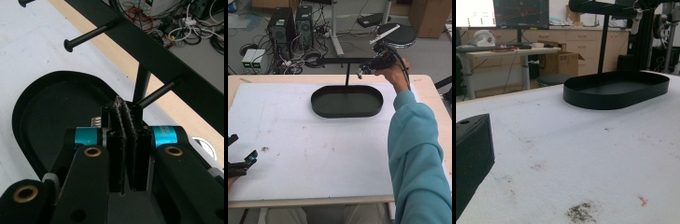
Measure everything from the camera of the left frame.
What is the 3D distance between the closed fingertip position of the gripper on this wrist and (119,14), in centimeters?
8.0

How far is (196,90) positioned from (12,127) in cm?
24.8

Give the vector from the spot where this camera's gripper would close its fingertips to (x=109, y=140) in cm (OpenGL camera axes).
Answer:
(-0.2, -0.5, 2.9)

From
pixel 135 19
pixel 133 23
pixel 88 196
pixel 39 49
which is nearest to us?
pixel 88 196

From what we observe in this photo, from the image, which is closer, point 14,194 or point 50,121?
point 14,194

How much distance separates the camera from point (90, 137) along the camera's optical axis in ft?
0.286

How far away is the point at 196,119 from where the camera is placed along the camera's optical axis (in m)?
0.340

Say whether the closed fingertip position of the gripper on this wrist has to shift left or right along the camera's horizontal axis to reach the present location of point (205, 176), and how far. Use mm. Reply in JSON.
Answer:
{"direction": "right", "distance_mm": 26}

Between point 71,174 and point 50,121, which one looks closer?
point 71,174

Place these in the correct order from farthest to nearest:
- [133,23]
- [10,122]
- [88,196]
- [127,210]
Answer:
1. [10,122]
2. [127,210]
3. [133,23]
4. [88,196]

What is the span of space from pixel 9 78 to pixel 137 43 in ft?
0.942

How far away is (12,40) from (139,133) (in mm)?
404

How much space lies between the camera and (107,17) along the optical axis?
0.152m

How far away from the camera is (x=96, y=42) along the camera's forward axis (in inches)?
15.80

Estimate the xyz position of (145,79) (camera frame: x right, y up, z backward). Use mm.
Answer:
(29, 29, -184)

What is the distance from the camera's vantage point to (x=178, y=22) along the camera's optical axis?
4.693ft

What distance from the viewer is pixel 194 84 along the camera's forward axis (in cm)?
12.4

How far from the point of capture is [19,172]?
0.905ft

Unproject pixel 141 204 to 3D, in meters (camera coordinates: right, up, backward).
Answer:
(0.038, -0.120, -0.264)

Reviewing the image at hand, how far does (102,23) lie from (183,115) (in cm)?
23.3

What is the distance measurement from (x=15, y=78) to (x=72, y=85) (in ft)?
0.346

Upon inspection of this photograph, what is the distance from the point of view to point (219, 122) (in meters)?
0.125

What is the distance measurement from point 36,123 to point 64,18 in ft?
0.819

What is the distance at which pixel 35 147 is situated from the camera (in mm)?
292

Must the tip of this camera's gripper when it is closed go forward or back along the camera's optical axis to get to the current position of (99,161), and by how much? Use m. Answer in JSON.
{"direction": "back", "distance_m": 0.046}

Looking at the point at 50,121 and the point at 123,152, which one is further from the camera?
the point at 50,121

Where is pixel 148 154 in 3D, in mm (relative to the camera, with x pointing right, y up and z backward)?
(15, -17, -83)
